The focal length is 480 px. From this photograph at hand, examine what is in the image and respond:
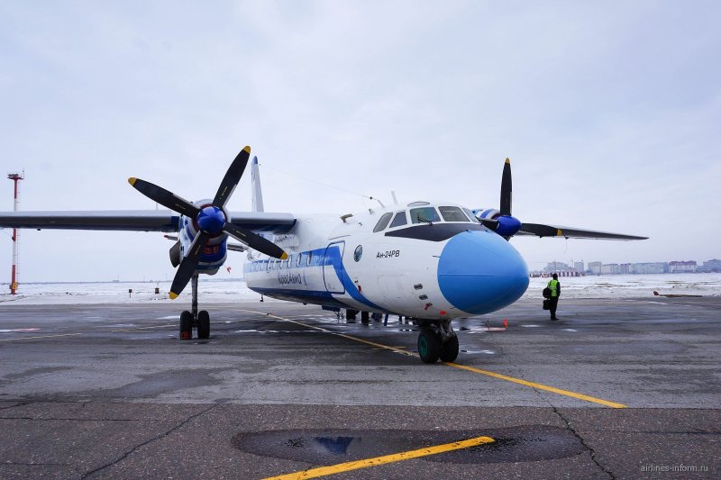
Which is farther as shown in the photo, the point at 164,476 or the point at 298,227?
the point at 298,227

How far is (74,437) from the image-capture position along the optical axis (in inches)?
187

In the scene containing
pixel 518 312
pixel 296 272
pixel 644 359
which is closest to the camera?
pixel 644 359

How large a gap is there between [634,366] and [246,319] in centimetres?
1675

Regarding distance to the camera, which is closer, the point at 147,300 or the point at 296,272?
the point at 296,272

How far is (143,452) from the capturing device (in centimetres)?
430

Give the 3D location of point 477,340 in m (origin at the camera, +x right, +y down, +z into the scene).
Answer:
(3.16, 2.73, 12.91)

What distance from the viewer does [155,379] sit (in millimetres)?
7727

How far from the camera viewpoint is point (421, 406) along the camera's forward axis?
232 inches

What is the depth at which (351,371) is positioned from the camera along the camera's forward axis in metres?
8.36

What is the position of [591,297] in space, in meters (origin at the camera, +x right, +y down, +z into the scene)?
(17.67, 4.41, 36.44)

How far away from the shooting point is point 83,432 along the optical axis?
491 cm

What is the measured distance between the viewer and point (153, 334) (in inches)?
607

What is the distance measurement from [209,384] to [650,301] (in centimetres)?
3130

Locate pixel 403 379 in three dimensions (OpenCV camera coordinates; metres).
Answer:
(0.68, 2.23, 7.62)

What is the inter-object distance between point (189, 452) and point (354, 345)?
7944 millimetres

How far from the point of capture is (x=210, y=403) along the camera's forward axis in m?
6.11

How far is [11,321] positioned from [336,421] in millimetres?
22411

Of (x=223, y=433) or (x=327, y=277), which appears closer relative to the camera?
(x=223, y=433)

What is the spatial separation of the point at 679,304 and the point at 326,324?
20.9 meters

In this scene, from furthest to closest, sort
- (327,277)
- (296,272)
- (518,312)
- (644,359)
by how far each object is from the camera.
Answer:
(518,312), (296,272), (327,277), (644,359)

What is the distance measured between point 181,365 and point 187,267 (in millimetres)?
4591

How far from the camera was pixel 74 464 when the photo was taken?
4.02m
